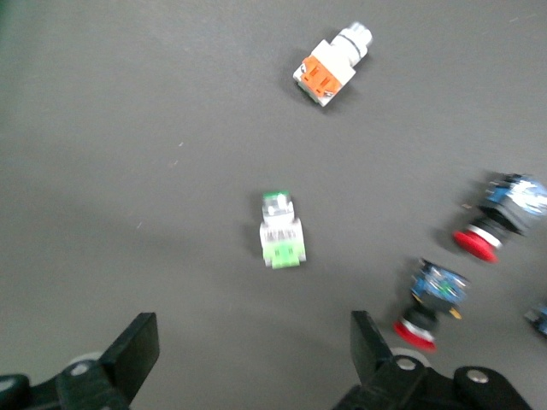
Query: I'd like to know the width of the green-capped button at pixel (280, 233). Answer in a sentence.
Result: It's about 3.6 centimeters across.
Query: Work out how far the orange-capped button at pixel (334, 63) is from the camera's viewpoint. Tell me briefly.
Result: Around 26.1 centimeters.
Query: Roughly how far is the green-capped button at pixel (280, 233) from the red-capped switches at pixel (432, 300) in the actual scene? Tell me briefly.
Result: 14.7 centimeters
